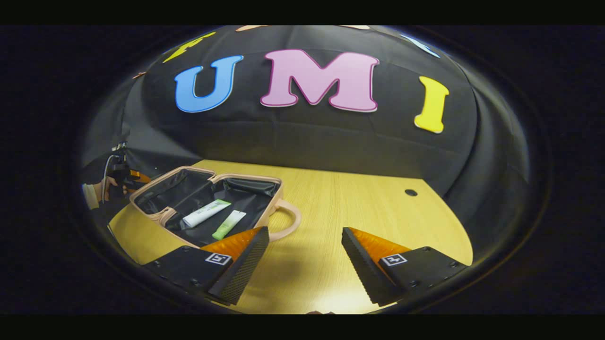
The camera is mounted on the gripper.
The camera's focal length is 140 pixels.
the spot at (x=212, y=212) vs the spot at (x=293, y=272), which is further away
the spot at (x=212, y=212)
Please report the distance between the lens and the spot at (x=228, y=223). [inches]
approx. 11.1 inches
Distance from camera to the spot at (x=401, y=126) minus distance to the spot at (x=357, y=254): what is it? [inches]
approx. 10.6 inches
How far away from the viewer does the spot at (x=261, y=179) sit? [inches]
approx. 16.0 inches
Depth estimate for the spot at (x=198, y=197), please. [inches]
approx. 13.1 inches
